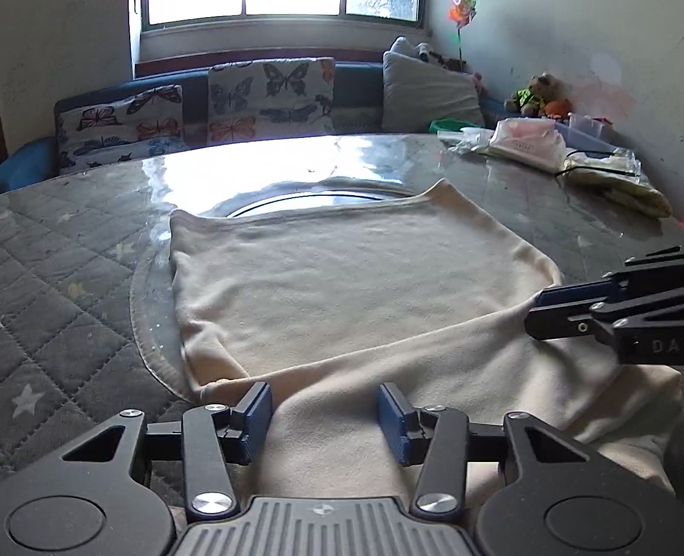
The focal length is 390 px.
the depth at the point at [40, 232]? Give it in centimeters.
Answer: 31.7 centimeters.
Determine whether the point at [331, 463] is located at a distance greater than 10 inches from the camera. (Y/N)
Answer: N.
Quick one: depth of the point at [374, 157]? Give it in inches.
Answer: 20.1 inches.
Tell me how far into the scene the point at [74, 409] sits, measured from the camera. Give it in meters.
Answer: 0.160 meters.
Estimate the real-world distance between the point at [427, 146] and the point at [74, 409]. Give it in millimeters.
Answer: 577 millimeters.
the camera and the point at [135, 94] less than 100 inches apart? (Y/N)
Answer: Y.
